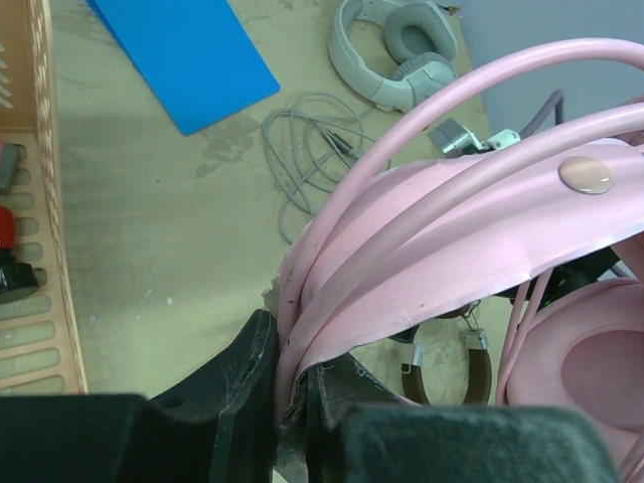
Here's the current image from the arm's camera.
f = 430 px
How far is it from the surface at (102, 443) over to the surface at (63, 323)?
I'd say 40.7 centimeters.

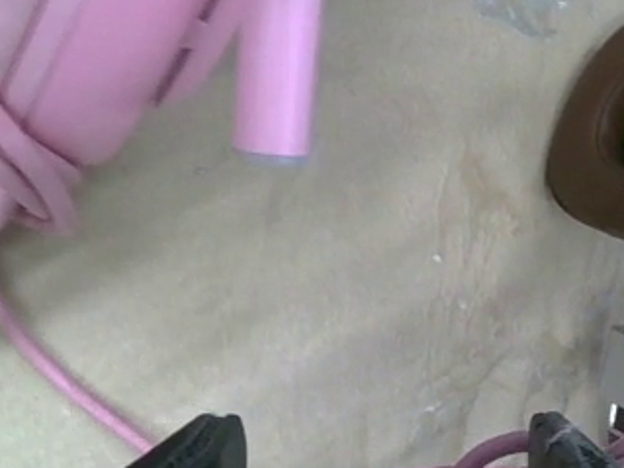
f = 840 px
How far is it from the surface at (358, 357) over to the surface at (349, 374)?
I'd say 0.6 centimeters.

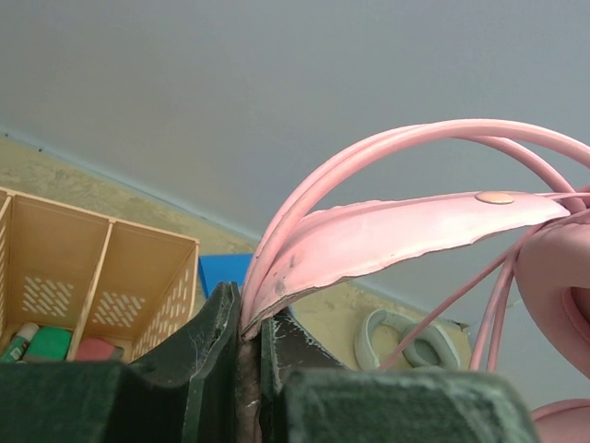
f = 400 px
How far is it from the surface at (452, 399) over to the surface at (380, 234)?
I'd say 8.6 centimeters.

